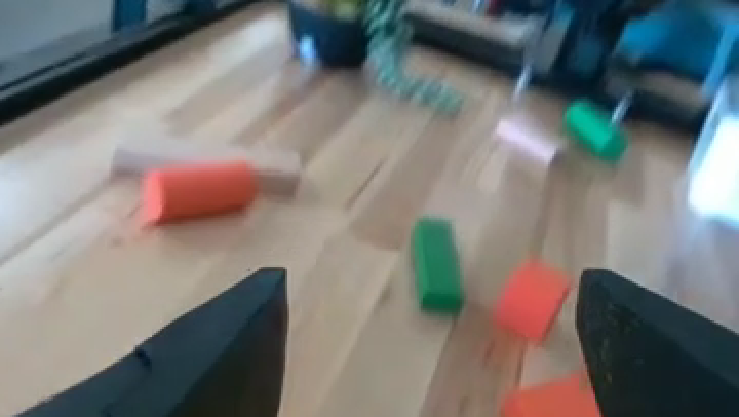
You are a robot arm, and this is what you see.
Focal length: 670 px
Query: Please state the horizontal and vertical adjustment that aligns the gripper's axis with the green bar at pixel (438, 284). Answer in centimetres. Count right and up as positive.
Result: 1.9, -12.9
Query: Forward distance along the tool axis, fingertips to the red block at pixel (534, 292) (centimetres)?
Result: 23.6
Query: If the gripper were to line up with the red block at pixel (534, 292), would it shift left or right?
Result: right
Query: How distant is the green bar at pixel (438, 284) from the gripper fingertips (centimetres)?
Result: 27.9
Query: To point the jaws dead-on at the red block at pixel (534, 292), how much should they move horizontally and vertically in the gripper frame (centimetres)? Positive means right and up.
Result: 7.3, -12.9
